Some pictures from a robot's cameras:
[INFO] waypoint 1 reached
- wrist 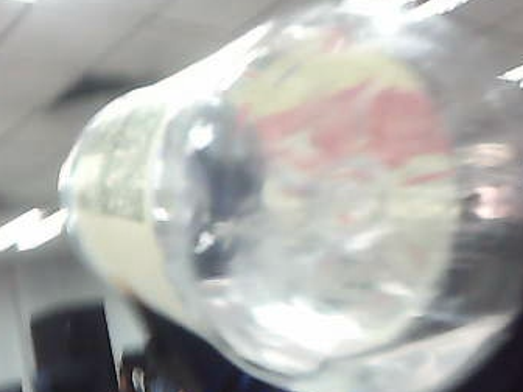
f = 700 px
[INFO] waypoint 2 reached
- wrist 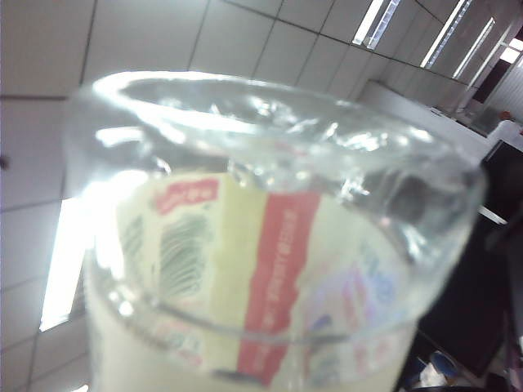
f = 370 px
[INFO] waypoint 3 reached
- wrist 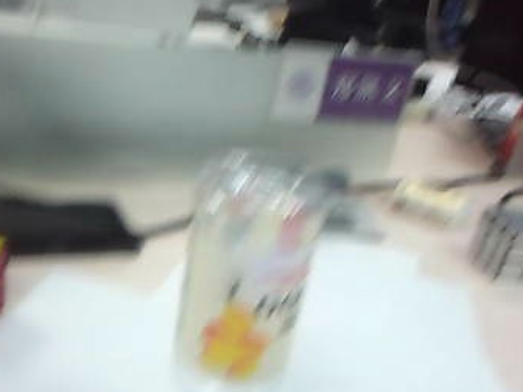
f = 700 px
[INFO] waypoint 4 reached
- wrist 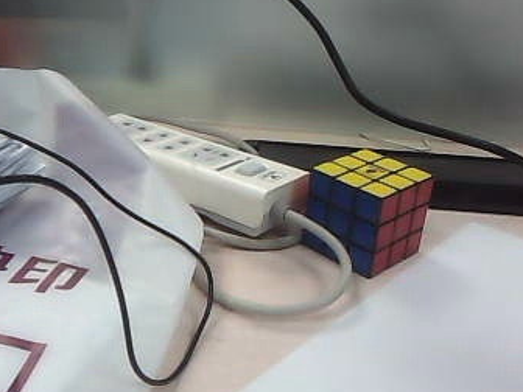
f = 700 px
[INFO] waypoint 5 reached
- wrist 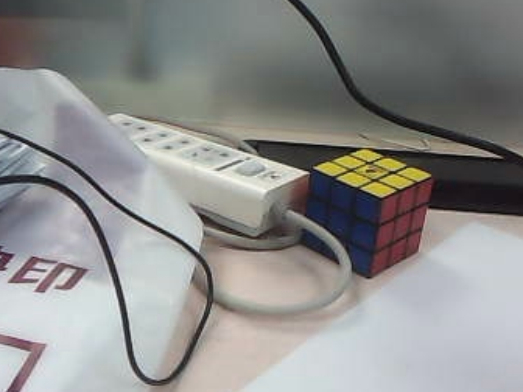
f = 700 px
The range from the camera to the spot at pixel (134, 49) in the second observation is 1.57 meters.
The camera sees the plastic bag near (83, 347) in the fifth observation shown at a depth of 0.33 meters.
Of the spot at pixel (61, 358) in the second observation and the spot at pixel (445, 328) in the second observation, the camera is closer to the spot at pixel (445, 328) in the second observation.
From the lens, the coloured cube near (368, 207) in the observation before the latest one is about 0.44 meters away.
